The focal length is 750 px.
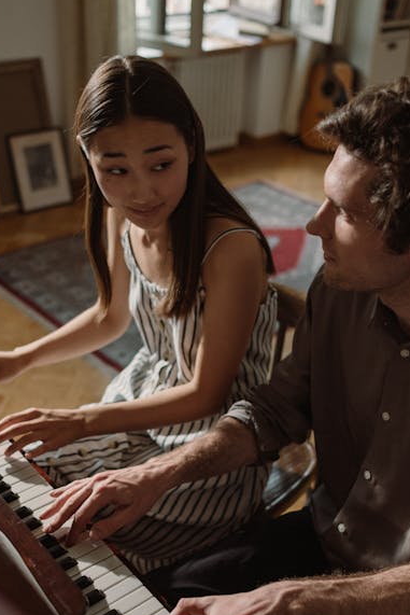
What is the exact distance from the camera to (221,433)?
1402 millimetres

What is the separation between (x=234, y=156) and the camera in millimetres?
5769

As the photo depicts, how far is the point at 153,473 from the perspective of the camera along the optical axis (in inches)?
50.0

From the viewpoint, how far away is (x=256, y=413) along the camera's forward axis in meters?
1.45

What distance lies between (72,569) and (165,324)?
0.71 meters

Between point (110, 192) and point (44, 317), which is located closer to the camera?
point (110, 192)

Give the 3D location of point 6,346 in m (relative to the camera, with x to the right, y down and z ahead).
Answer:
(-0.86, 0.17, 3.25)

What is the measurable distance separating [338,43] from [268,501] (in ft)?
15.7

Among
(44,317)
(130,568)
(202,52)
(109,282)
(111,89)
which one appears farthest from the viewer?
(202,52)

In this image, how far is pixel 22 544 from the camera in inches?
41.9

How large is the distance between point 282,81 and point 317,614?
540 centimetres

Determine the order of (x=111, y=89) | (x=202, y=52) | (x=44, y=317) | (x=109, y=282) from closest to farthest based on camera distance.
(x=111, y=89)
(x=109, y=282)
(x=44, y=317)
(x=202, y=52)

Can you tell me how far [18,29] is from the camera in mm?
4476

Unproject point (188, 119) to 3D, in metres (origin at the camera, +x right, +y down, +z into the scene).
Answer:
(-0.03, -0.37, 1.51)

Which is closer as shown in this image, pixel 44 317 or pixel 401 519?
pixel 401 519

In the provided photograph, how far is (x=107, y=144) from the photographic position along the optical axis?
146 cm

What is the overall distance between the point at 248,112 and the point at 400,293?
4986 millimetres

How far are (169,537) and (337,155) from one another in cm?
82

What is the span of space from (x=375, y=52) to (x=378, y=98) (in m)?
4.79

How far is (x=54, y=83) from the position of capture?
4735 millimetres

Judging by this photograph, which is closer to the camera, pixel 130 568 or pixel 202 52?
pixel 130 568

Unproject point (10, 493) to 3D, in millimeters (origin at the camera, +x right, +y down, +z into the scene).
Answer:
(-315, 301, 1199)

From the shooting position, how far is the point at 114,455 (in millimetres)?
1582
